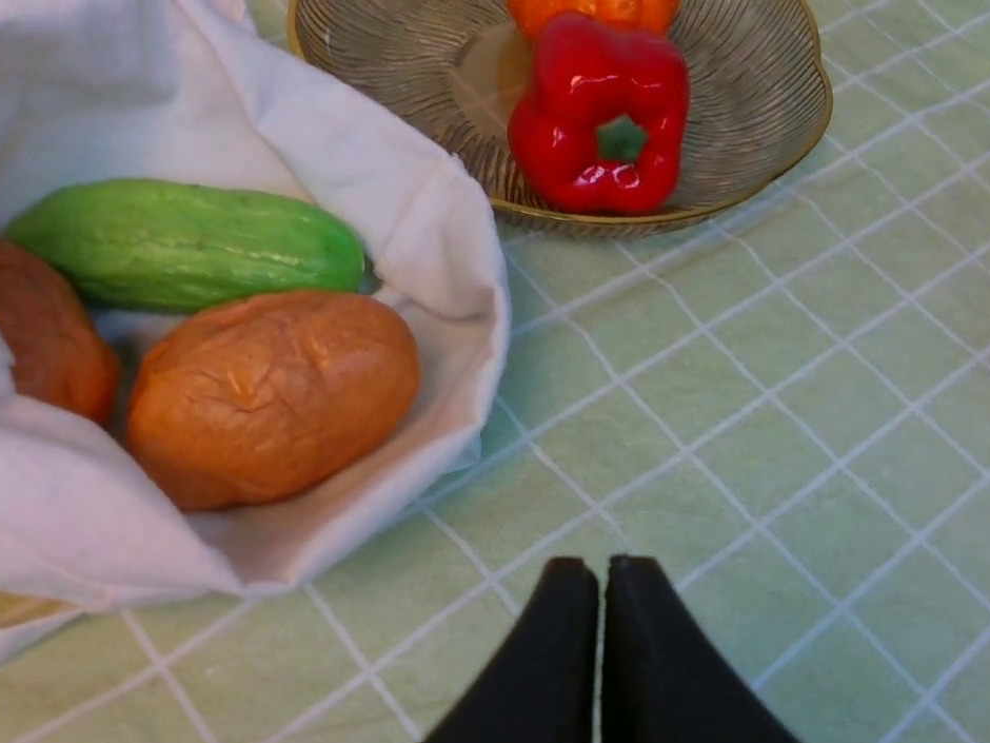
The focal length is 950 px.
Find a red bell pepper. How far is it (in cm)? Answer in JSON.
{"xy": [602, 112], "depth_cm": 38.5}
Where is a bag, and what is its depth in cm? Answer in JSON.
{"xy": [73, 91], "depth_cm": 31.7}
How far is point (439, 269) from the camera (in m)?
0.345
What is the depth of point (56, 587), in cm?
23.7
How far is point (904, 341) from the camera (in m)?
0.428
